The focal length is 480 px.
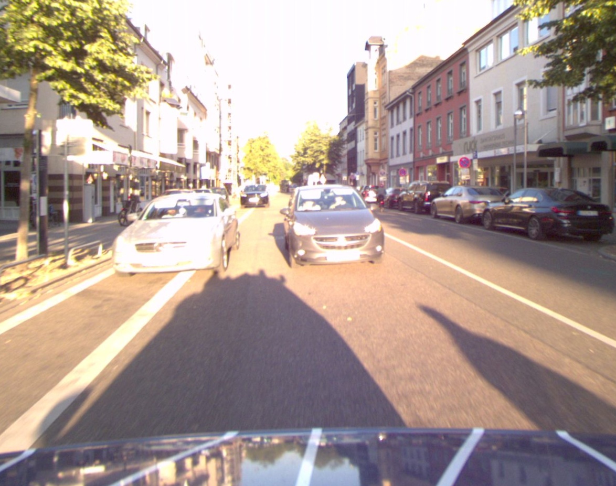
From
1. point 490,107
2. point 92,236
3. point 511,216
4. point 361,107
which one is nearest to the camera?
point 511,216

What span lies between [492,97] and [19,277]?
23447mm

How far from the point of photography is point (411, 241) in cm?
1282

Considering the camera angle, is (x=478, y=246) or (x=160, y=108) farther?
(x=160, y=108)

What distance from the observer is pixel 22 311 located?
6.88 m

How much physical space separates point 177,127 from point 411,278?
3054cm

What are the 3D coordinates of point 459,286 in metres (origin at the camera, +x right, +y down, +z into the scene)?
(2.35, 0.65, 7.45)

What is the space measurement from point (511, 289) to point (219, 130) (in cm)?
5515

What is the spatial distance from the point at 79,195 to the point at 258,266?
1386 cm

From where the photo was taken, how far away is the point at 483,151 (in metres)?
23.4

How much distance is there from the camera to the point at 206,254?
7908 millimetres

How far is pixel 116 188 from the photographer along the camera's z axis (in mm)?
24753

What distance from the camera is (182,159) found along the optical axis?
4149 cm

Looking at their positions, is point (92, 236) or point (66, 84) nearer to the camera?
point (66, 84)

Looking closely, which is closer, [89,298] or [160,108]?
[89,298]

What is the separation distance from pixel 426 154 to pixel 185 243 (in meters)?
31.9

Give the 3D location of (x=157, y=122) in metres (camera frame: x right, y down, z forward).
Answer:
(-10.42, -8.48, 32.84)

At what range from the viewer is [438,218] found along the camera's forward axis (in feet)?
69.6

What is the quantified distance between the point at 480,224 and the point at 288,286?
44.1ft

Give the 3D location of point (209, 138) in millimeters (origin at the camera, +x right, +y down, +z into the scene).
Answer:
(-11636, -12593, 56242)

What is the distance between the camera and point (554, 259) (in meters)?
10.3

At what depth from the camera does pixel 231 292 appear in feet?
24.8

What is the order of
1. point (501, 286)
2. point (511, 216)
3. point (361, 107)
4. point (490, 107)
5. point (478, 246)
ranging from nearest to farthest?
point (501, 286), point (478, 246), point (511, 216), point (490, 107), point (361, 107)
